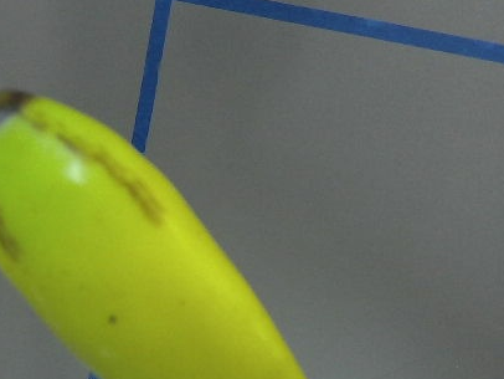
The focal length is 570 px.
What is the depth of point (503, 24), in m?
0.325
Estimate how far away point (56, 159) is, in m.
0.102
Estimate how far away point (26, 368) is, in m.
0.404
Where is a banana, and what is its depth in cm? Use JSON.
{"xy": [78, 219], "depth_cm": 9.9}
